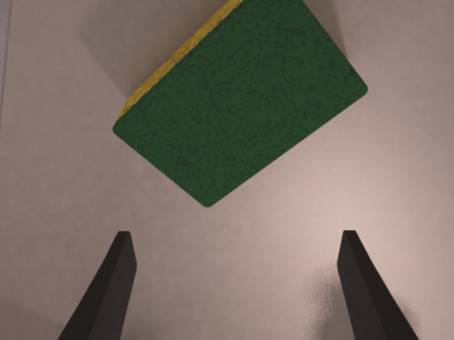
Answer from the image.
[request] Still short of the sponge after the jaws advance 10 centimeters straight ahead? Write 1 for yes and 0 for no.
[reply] 0
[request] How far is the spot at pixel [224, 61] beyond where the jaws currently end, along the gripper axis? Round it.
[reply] 8 centimeters
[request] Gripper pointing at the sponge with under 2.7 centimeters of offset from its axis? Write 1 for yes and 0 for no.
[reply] 1
